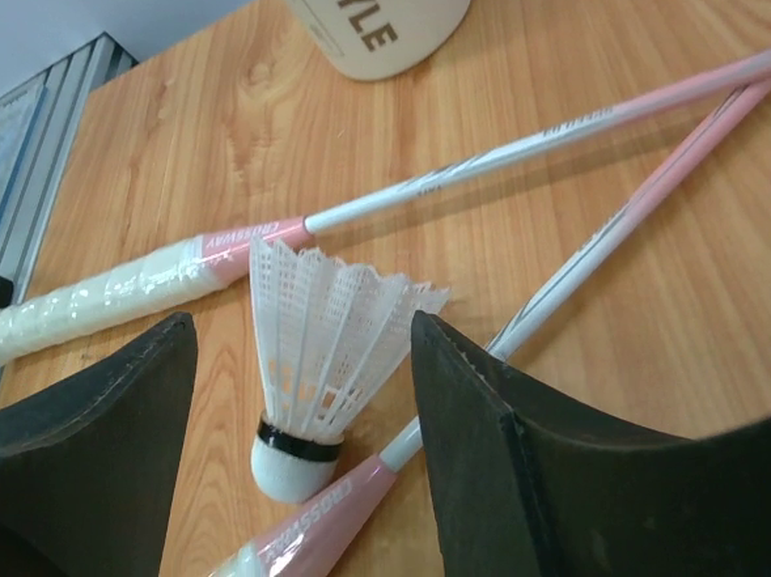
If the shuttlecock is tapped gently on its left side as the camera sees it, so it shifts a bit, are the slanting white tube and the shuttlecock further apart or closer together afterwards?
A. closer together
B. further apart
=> B
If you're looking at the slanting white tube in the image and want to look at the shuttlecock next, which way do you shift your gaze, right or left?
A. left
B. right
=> B
